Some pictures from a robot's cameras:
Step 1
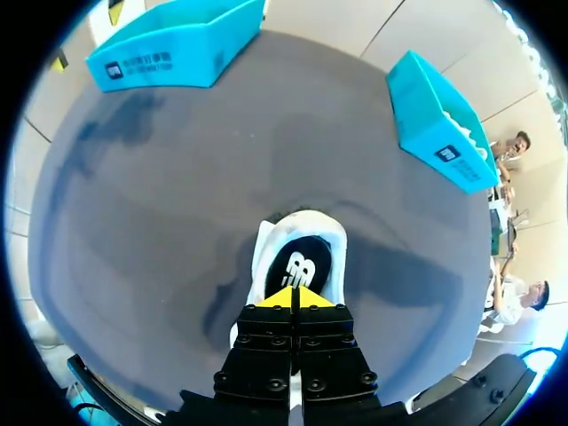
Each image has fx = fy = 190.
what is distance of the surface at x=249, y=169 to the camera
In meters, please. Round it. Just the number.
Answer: 0.26
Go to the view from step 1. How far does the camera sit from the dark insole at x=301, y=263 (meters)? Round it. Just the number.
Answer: 0.17
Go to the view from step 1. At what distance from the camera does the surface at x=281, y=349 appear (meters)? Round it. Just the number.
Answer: 0.06
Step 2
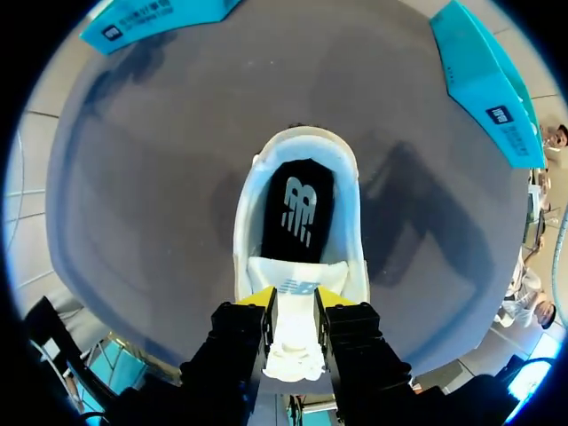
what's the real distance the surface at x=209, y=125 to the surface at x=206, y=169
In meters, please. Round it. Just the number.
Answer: 0.05
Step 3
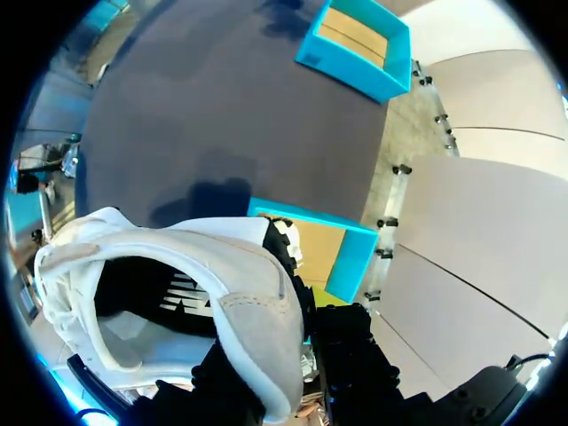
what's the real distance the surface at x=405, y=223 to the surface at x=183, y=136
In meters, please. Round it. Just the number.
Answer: 1.64
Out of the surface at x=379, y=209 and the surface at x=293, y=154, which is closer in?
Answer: surface at x=293, y=154
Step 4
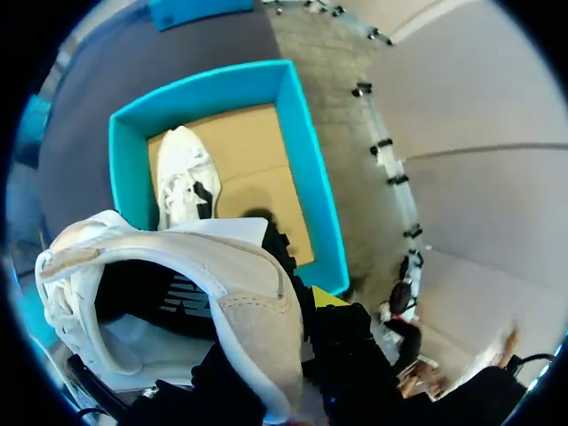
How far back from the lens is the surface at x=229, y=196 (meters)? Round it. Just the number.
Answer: 0.34
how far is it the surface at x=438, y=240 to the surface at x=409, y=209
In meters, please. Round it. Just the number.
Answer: 0.40
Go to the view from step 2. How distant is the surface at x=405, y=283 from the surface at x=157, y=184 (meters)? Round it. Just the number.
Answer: 0.37
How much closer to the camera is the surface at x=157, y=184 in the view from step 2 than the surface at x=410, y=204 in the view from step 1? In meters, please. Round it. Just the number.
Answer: 0.14
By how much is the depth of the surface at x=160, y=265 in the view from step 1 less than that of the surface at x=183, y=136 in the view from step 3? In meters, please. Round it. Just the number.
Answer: 0.17
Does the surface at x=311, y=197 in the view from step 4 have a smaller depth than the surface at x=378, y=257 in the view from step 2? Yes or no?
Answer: No
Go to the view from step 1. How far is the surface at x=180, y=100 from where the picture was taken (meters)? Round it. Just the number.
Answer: 0.24
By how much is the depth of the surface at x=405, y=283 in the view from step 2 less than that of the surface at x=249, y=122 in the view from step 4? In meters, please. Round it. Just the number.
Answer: 0.10
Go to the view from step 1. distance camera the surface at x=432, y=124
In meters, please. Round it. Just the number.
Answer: 0.25
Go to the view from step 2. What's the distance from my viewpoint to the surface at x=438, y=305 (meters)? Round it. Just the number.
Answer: 0.25
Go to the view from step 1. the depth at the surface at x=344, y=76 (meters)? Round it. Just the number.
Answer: 0.35
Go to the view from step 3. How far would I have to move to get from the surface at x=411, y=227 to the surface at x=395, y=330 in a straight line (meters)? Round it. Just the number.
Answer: 1.01
